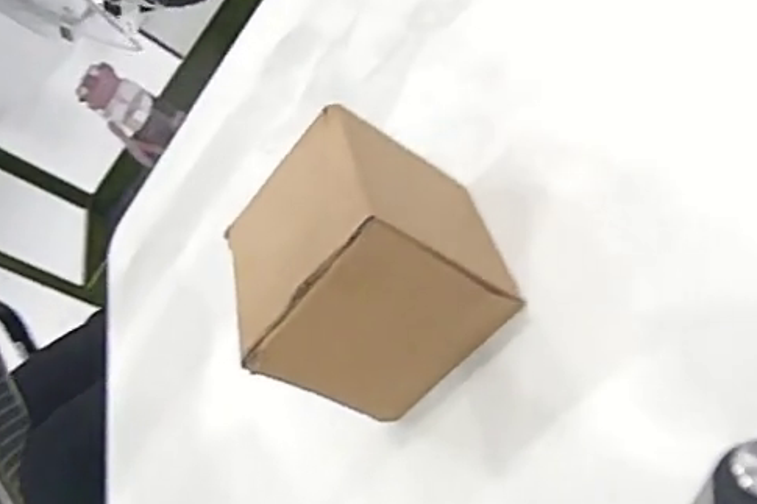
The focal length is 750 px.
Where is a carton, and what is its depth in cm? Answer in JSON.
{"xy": [369, 270], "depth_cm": 26.9}
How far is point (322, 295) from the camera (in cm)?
27.2
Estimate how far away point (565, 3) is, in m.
0.35
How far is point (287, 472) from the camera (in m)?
0.38
